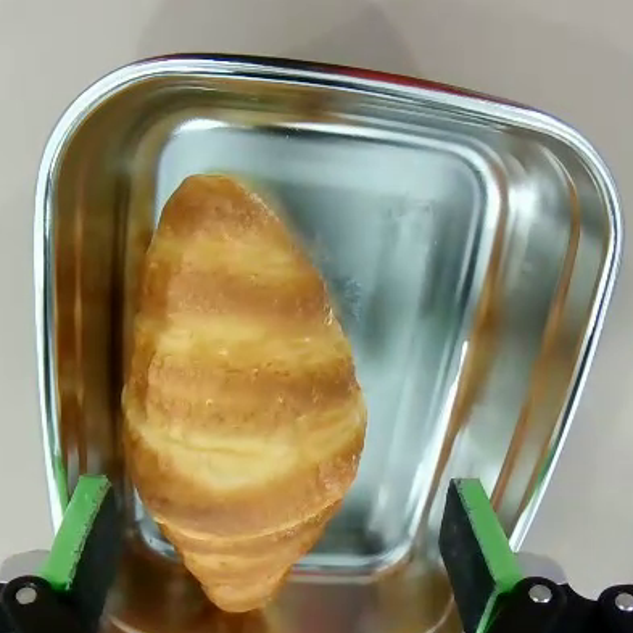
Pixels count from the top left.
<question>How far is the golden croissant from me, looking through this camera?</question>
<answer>About 0.139 m.</answer>
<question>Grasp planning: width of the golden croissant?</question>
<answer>About 0.063 m.</answer>
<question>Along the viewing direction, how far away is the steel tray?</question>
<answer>About 0.134 m.</answer>
